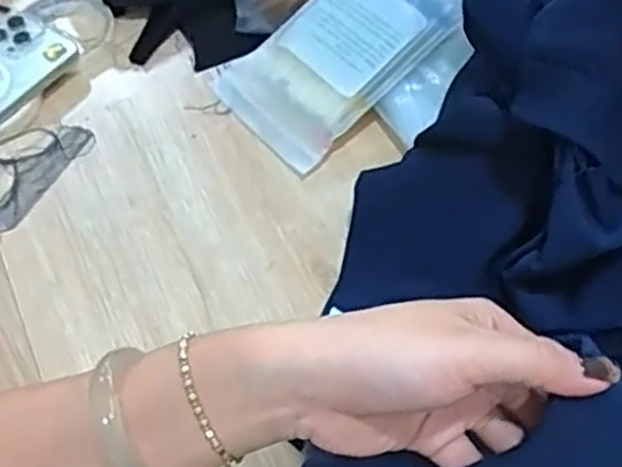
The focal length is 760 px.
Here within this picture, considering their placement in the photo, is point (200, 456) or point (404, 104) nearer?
point (200, 456)

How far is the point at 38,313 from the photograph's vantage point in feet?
1.603

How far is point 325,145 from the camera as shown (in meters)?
0.539

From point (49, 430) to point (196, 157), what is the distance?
0.934ft

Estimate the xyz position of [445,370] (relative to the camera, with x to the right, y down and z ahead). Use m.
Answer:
(0.050, 0.051, 0.280)

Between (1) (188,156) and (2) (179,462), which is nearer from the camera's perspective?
(2) (179,462)

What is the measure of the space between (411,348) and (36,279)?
1.026ft

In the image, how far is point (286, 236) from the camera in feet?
1.720

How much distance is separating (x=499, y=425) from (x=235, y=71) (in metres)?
0.375

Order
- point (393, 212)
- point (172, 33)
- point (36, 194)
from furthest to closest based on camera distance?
point (172, 33) > point (36, 194) > point (393, 212)

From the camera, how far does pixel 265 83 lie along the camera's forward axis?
56.9cm

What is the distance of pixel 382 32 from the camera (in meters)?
0.552

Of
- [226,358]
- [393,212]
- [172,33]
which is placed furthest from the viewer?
[172,33]

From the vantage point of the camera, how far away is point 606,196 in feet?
1.310

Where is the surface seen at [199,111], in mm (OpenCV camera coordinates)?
(-84, -91, 582)

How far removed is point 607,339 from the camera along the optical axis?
0.399 m

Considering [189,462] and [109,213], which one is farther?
[109,213]

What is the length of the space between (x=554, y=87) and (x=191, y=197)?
255mm

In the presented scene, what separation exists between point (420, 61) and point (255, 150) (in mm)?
135

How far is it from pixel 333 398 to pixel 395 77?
1.038 ft

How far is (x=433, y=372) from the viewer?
280mm

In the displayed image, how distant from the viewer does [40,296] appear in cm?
49.5

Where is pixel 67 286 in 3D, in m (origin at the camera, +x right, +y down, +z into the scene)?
(-0.160, 0.035, 0.500)
